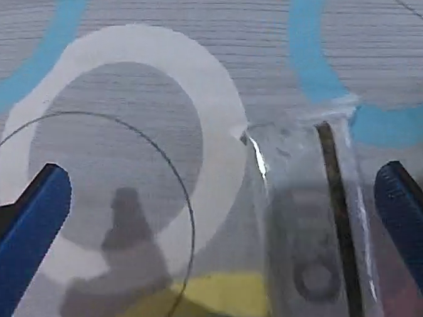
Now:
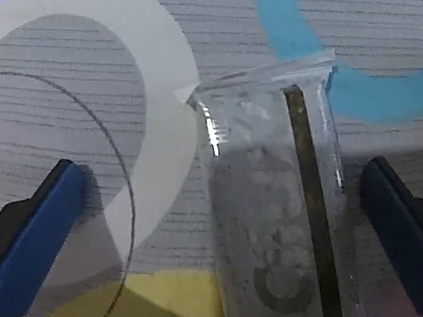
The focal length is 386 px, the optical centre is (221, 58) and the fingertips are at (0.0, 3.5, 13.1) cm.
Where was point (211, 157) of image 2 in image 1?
[260, 182]
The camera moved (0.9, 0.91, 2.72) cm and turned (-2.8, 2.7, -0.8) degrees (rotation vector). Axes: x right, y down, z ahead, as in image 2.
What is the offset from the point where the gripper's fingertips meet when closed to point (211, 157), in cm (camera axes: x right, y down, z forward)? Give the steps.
Same point in image 1: (260, 182)
Lens distortion: small
Corrected for the turn = (260, 182) rotated by (2.8, -2.7, 0.8) degrees = (240, 161)
Shift in x = 240 − 211 = 29 px
Pixels from centre = 240 − 221 = 19 px
Depth = (focal length × move right − pixels from centre × move ahead) ÷ shift = (386 × 0.9 − 19 × 2.72) ÷ 29 = (347.4 − 51.68) ÷ 29 = 295.72 ÷ 29 = 10.2 cm
Right of the camera = (x − centre x) × depth ÷ focal length = (211 − 221) × 10.2 ÷ 386 = -0.3 cm
Down from the camera = (y − centre y) × depth ÷ focal length = (157 − 58) × 10.2 ÷ 386 = 2.6 cm
Offset = (right, down, depth) − fingertips = (-0.3, 2.6, 10.2) − (0.0, 3.5, 13.1) = (-0.3, -0.9, -2.9) cm
Between the fingers? maybe
